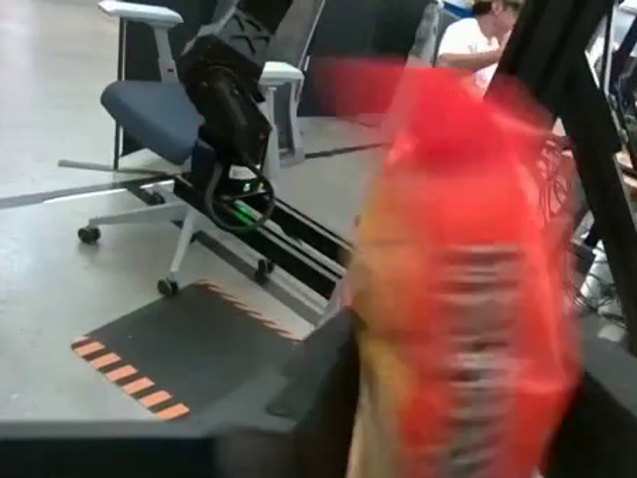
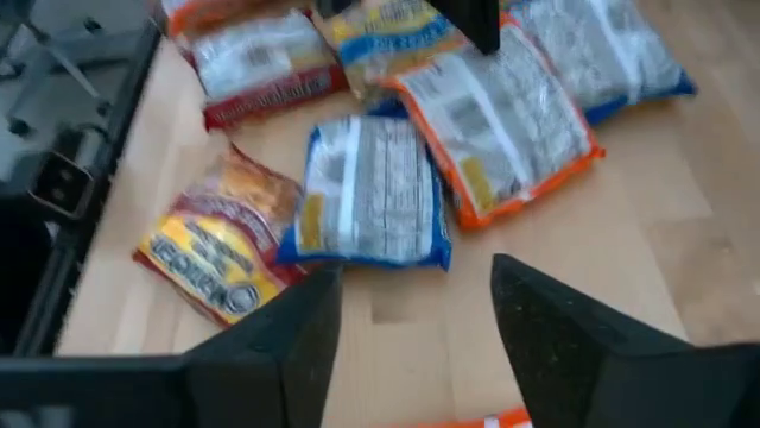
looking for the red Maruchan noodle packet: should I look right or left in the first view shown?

Right

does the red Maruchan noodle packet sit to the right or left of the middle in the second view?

Left

